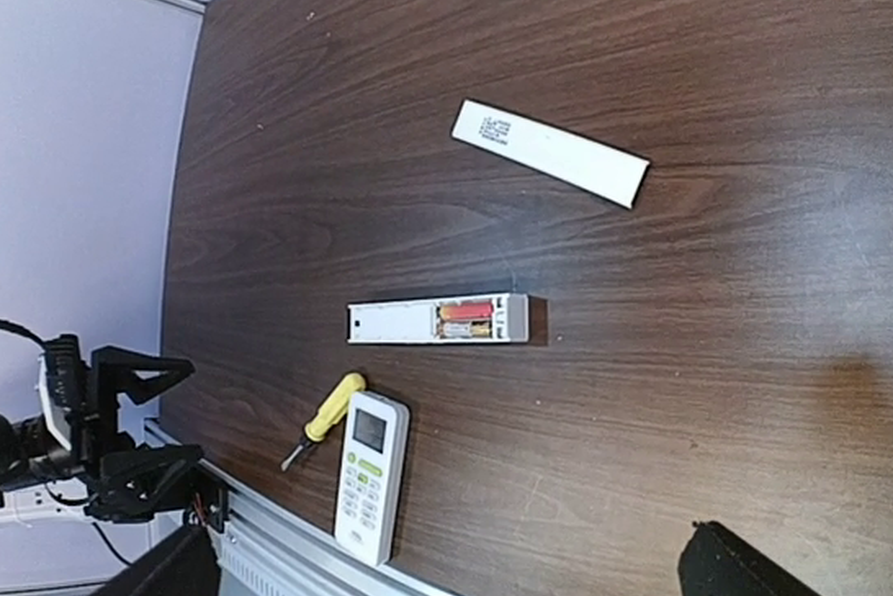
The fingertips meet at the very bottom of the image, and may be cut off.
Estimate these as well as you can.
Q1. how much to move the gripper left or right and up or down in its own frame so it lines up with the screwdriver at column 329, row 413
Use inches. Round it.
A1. Left 4 inches and down 8 inches

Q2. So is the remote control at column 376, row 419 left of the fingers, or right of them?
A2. Left

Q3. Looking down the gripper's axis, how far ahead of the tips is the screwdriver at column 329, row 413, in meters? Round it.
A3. 0.30 meters

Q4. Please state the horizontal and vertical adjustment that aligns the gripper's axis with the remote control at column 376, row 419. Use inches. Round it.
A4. Left 2 inches and down 7 inches

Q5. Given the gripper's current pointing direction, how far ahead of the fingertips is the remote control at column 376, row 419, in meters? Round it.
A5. 0.26 meters

